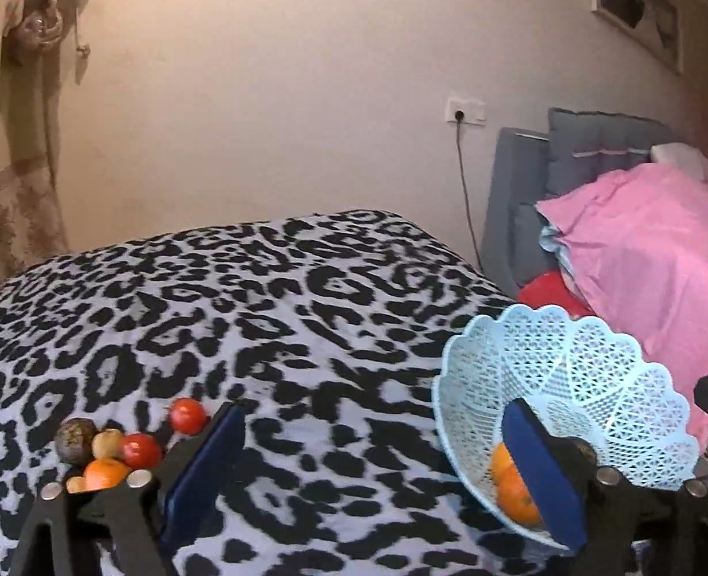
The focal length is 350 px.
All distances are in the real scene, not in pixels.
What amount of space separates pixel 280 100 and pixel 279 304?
0.927 metres

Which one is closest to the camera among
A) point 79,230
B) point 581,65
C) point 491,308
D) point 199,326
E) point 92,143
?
point 199,326

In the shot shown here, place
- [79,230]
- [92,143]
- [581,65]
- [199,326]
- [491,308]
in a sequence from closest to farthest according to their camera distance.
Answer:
[199,326]
[491,308]
[92,143]
[79,230]
[581,65]

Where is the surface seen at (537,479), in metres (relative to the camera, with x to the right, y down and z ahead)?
(0.051, 0.053, 0.078)

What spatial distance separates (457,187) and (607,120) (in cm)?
76.7

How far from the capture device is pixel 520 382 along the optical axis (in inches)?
10.58

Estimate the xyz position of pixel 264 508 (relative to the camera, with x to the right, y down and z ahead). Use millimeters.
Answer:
(-57, 133, 181)

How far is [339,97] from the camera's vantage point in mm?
1060

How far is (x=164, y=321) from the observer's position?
0.316 m

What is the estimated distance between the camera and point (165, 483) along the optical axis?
0.066m

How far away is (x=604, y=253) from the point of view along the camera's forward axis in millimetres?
932

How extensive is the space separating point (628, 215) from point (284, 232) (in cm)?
114.2

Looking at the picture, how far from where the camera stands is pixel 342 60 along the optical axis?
997 millimetres

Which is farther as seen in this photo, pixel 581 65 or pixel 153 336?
pixel 581 65

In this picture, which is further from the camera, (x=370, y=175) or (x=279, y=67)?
(x=370, y=175)

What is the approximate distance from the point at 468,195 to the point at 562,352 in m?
1.201

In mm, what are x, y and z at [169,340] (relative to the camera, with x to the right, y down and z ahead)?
(-172, 46, 294)

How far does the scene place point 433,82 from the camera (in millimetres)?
1104

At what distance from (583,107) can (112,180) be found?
2.019 meters

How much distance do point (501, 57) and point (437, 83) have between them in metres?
0.326

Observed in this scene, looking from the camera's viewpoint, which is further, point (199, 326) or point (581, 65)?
point (581, 65)

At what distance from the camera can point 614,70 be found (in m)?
1.196

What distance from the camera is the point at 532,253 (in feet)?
4.009
